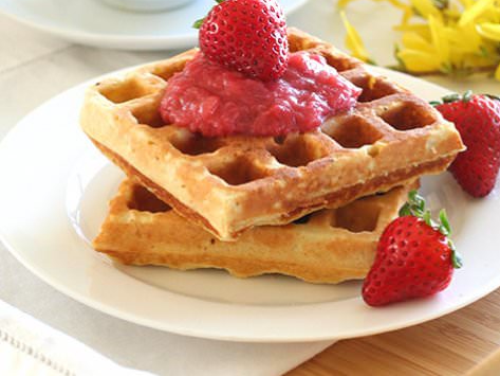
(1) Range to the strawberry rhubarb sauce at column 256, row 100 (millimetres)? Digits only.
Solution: 649
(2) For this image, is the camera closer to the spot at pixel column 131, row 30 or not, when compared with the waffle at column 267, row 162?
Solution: No.
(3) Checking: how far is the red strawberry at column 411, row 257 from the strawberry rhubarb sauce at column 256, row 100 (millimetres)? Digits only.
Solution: 88
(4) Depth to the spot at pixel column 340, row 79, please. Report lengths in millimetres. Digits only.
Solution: 678
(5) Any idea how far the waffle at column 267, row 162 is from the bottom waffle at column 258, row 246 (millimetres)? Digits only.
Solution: 30
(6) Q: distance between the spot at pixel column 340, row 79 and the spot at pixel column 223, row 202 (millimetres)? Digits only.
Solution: 93
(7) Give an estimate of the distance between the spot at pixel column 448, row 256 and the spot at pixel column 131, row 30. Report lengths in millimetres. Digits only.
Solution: 271
